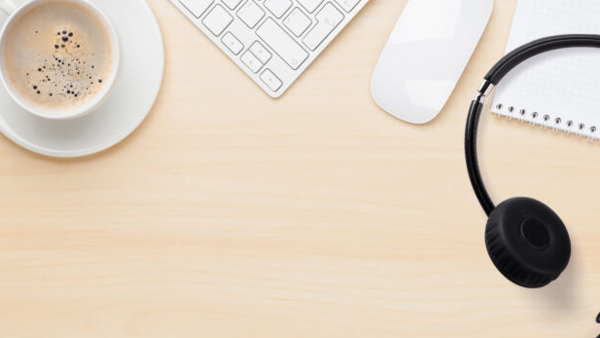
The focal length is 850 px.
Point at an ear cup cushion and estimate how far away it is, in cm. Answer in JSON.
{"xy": [527, 242], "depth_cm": 57.3}
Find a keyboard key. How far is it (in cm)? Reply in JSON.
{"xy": [282, 43], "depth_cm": 59.8}
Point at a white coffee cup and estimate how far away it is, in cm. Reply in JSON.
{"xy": [10, 22], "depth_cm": 55.3}
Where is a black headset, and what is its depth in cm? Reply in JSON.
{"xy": [547, 236], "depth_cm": 58.1}
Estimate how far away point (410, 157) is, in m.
0.611
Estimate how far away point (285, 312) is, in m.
0.612
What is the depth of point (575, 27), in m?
0.604
